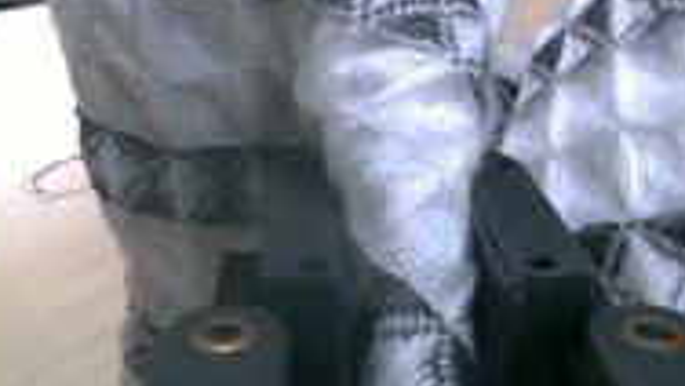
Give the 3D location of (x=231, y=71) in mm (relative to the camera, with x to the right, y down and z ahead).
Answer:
(-14, -15, 96)

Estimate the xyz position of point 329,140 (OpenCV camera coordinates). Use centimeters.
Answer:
(-0.1, -0.6, 8.7)

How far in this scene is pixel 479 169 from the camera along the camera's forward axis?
0.091 metres

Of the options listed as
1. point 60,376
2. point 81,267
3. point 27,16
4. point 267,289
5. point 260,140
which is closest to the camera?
point 267,289

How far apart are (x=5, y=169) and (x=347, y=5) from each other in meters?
0.298

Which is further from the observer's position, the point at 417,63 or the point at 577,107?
the point at 577,107

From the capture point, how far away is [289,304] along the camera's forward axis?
0.251ft

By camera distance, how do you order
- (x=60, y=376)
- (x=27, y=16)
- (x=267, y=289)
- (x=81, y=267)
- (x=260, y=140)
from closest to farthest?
(x=267, y=289), (x=260, y=140), (x=60, y=376), (x=81, y=267), (x=27, y=16)

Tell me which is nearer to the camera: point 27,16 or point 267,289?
point 267,289

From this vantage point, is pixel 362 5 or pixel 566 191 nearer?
pixel 362 5

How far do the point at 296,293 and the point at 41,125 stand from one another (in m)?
0.327

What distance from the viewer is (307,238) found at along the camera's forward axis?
82mm

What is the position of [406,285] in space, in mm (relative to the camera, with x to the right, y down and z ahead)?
(7, 10, 83)

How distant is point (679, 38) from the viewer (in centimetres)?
10.9

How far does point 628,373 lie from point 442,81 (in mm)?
35

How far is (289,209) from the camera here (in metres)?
0.087

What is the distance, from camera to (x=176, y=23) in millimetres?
95

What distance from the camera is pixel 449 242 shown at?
3.32 inches

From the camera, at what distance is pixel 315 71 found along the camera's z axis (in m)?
0.087

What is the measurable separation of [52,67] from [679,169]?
36.4cm

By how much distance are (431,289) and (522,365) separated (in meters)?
0.012

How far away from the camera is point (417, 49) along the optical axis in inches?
3.38
